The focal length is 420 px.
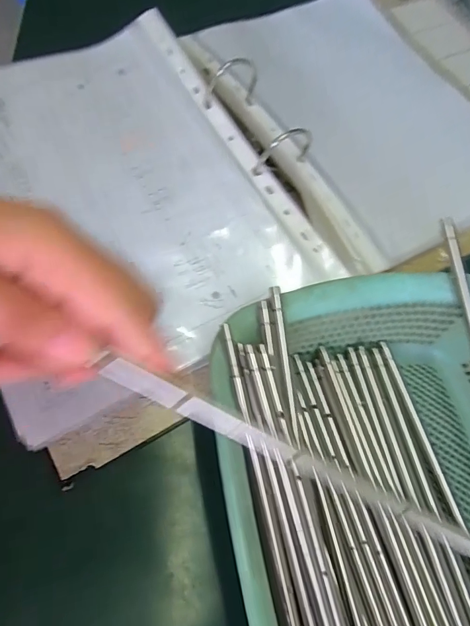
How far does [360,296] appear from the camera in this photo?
26.6 cm

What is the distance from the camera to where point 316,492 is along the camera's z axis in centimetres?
25.1

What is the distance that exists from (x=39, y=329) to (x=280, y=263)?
0.650ft

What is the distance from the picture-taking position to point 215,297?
29.5 cm

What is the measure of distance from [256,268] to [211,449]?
0.129m

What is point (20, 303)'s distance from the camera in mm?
135

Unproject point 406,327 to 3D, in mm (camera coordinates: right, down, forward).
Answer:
(120, 10, 308)

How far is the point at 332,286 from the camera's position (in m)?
0.260

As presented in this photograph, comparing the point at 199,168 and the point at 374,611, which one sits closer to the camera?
the point at 374,611

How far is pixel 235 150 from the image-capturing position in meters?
0.342

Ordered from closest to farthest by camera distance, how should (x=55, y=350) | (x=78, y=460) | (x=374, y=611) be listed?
1. (x=55, y=350)
2. (x=374, y=611)
3. (x=78, y=460)

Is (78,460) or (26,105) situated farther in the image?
(26,105)

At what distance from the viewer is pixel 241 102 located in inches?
14.82

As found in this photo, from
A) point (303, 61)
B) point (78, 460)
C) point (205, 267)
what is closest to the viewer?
point (78, 460)

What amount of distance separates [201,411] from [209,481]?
126 millimetres

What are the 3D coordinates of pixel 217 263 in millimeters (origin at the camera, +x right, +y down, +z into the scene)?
(-15, -36, 307)

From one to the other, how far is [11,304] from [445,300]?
254 millimetres

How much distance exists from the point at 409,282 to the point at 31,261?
0.732 feet

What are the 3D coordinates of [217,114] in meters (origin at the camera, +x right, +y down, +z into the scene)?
(-0.017, -0.166, 0.350)

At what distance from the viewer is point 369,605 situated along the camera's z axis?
0.231m

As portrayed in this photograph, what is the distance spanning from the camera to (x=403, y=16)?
0.494m

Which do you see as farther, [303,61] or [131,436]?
[303,61]

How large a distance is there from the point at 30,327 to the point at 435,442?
0.284m
